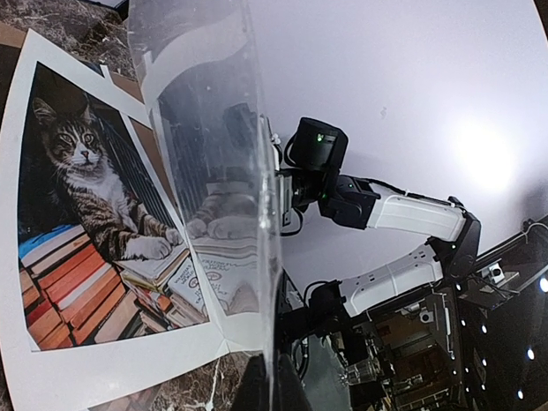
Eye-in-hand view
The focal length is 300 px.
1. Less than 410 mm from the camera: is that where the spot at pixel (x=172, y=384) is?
yes
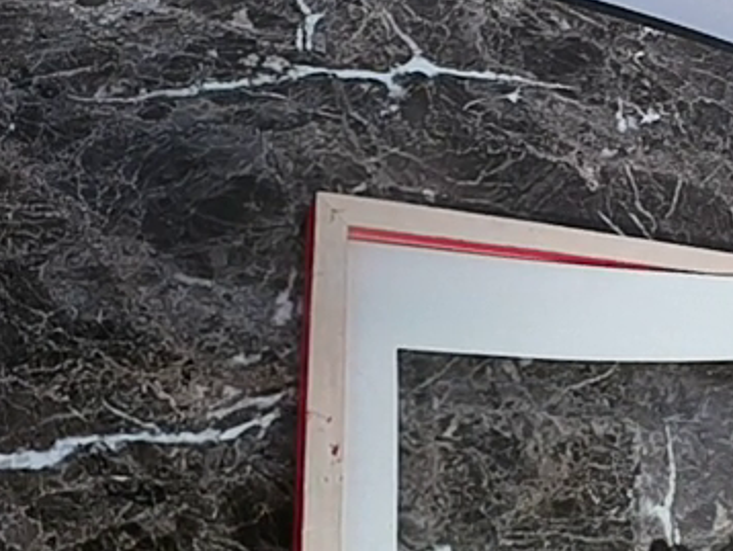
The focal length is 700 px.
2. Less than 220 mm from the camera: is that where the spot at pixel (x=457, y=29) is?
no
